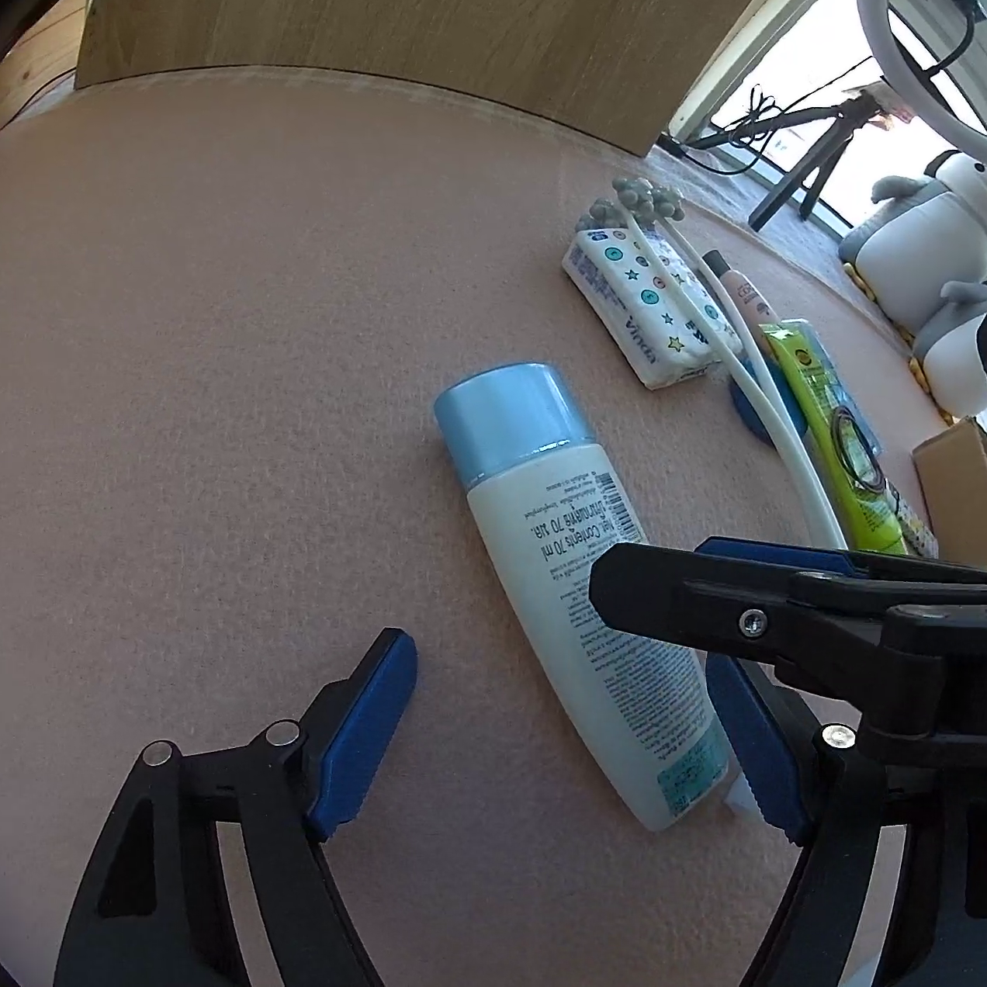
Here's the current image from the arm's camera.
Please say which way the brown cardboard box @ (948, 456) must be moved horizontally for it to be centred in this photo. Left
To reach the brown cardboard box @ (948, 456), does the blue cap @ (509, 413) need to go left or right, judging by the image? Right
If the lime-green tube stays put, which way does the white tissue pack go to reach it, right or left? Right
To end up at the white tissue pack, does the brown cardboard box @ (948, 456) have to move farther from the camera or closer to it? Closer
